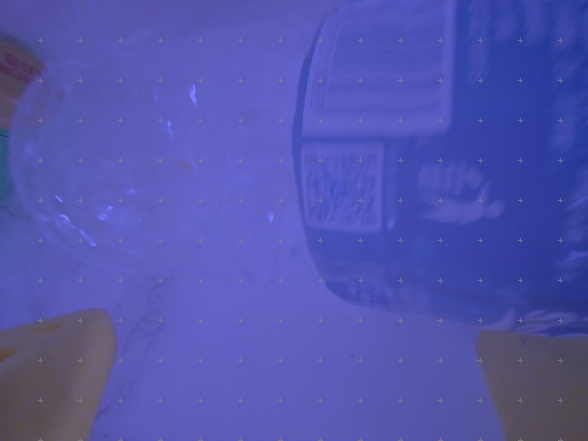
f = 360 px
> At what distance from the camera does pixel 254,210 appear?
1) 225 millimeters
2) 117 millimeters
2) 117 millimeters
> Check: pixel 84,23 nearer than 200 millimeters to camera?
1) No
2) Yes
2) Yes
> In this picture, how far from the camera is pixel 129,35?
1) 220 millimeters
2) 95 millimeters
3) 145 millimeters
3) 145 millimeters
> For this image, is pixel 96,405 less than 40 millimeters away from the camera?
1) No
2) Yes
1) No
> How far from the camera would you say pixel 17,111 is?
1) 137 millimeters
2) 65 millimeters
1) 137 millimeters
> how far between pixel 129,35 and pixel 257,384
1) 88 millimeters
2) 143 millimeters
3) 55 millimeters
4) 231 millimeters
2) 143 millimeters
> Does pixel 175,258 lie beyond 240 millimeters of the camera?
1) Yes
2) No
2) No
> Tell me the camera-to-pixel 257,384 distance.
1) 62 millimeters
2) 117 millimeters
2) 117 millimeters
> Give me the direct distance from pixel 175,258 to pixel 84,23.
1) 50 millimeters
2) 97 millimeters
2) 97 millimeters
